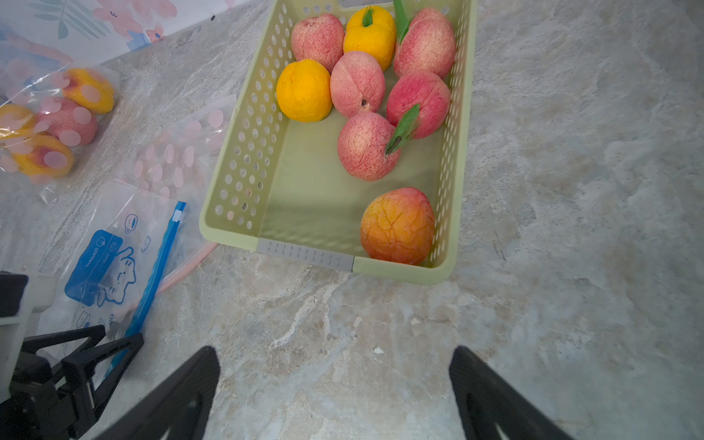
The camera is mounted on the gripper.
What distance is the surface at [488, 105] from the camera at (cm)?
Roughly 28.2 cm
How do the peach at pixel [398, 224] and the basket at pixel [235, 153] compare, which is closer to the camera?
The peach
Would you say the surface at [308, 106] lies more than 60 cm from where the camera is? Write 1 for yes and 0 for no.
0
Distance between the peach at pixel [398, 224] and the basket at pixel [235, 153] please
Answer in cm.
Roughly 17.6 cm
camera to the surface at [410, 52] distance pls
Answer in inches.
Roughly 10.2 in
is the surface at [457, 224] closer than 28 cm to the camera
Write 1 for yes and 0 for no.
1
